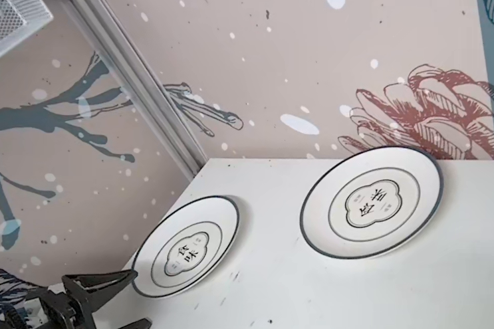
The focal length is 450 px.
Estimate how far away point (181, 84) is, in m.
0.738
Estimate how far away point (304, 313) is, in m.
0.493
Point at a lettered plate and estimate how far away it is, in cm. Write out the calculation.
Pixel: (370, 205)
Edge pixels: (303, 233), (440, 172)
Span in pixels = √((440 - 303)² + (233 - 172)²) = 150 px
Physical span ≈ 18.1 cm
Depth = focal length · physical span / span in pixels = 450 · 18.1 / 150 = 54.3 cm
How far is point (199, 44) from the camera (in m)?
0.654
